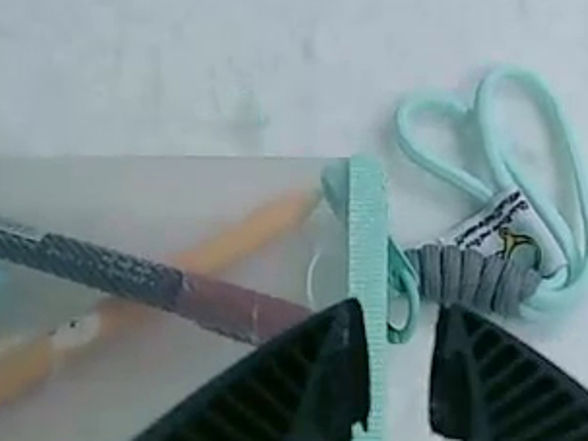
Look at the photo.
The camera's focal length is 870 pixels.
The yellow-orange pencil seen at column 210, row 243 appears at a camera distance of 10.8in.
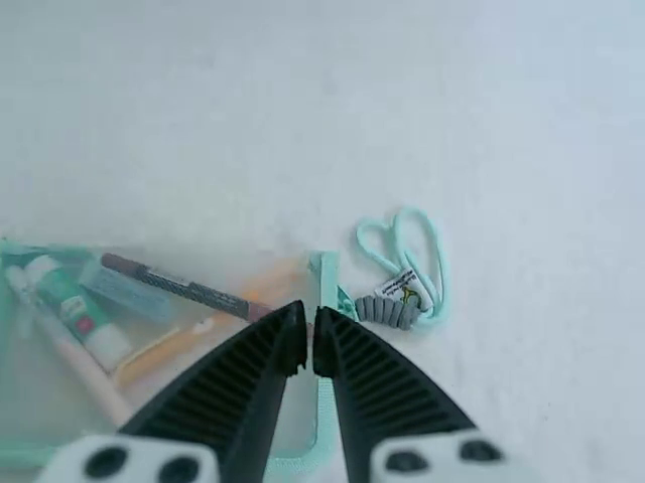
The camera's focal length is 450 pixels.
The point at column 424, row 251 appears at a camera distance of 12.6in.
